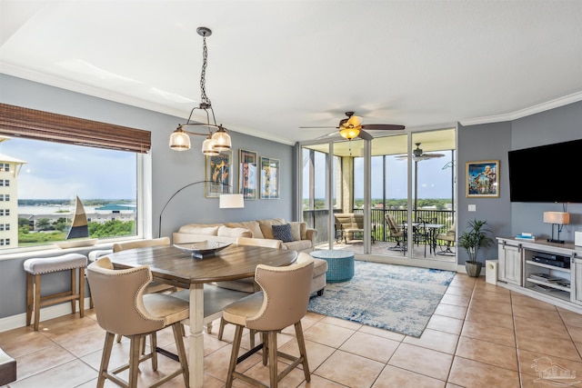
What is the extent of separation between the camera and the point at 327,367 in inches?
94.0

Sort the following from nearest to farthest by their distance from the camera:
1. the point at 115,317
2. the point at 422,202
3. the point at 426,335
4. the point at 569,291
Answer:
the point at 115,317 → the point at 426,335 → the point at 569,291 → the point at 422,202

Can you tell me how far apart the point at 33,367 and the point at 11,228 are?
160cm

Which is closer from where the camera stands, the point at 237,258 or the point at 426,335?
the point at 237,258

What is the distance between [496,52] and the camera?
277cm

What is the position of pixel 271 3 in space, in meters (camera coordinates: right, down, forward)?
(-0.13, -1.28, 2.06)

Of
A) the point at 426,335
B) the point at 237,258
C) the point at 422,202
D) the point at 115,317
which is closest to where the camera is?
the point at 115,317

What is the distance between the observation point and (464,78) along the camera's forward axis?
133 inches

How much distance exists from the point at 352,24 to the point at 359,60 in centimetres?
64

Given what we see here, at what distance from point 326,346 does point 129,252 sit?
6.26 ft

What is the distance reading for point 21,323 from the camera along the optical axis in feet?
10.3

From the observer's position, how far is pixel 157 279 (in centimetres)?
203

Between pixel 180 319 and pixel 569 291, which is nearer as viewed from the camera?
pixel 180 319

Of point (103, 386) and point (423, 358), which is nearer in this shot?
point (103, 386)

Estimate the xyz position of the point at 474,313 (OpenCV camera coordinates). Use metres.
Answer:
(2.09, 1.36, 3.50)

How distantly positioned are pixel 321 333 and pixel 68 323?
105 inches

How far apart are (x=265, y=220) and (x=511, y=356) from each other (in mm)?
4354

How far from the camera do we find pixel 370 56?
2.87m

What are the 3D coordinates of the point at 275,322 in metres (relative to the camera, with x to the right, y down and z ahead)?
(-0.10, 0.79, 1.89)

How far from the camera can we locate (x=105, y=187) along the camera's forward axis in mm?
4016

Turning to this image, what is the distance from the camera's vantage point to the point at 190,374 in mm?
2041

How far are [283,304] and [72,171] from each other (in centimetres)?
331

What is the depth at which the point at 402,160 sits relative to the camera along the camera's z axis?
6164 millimetres
